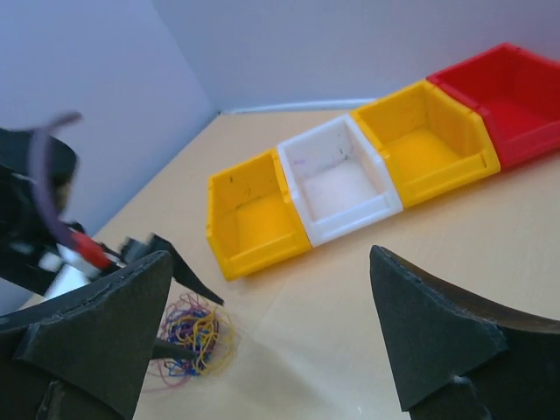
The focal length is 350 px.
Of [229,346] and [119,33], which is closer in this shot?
[229,346]

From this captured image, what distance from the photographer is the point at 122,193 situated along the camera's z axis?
83.1cm

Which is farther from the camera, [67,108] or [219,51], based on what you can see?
[219,51]

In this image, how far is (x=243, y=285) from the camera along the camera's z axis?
1.526 feet

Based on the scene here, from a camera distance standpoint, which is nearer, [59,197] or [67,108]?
[59,197]

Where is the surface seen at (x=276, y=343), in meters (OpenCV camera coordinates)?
(-0.006, 0.146, 0.384)

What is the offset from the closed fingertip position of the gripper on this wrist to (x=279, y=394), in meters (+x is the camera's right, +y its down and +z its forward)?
(0.003, 0.162, 0.194)

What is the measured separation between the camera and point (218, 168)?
731 mm

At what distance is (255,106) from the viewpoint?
905 mm

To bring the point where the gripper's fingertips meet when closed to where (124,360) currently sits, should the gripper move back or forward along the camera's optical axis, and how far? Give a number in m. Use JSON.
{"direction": "back", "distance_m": 0.044}

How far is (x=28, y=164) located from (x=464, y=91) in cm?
54.1

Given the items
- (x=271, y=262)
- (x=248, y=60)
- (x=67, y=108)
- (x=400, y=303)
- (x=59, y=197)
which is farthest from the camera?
(x=248, y=60)

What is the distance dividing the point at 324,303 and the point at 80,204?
631 millimetres

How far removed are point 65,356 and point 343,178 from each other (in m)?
0.49

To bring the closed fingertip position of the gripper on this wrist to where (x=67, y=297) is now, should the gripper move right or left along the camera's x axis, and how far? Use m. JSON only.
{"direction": "left", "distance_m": 0.052}

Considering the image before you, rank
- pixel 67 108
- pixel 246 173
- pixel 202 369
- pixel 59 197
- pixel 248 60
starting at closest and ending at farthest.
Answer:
pixel 59 197 < pixel 202 369 < pixel 246 173 < pixel 67 108 < pixel 248 60

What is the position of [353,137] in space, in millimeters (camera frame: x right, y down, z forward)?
(104, -109, 505)

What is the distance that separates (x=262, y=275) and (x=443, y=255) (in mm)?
223

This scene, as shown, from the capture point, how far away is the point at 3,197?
242mm

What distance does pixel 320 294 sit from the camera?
407 mm

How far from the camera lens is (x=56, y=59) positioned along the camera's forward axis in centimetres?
68.9

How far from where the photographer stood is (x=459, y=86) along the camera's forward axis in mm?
503

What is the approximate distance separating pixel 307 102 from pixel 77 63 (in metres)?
0.50

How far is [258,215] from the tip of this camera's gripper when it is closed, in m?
0.41

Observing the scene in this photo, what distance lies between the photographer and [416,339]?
99 mm

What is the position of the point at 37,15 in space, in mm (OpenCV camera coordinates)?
(-468, -378, 656)

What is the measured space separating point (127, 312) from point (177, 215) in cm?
57.2
